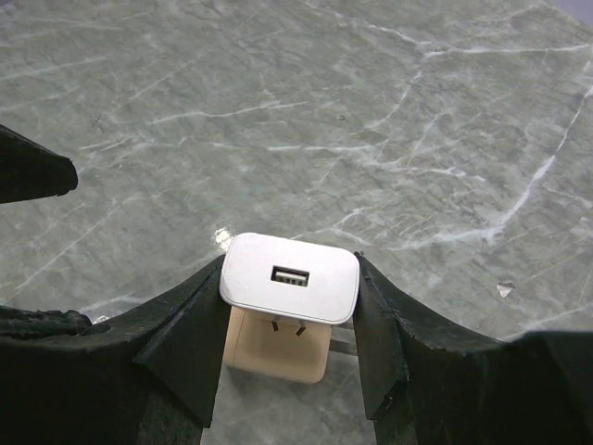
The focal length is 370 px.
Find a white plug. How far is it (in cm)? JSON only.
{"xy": [281, 277], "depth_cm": 12.4}
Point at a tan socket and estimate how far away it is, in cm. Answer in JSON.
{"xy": [256, 348], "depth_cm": 17.1}
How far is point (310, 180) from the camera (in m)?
0.253
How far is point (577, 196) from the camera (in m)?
0.251
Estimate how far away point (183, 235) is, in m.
0.236
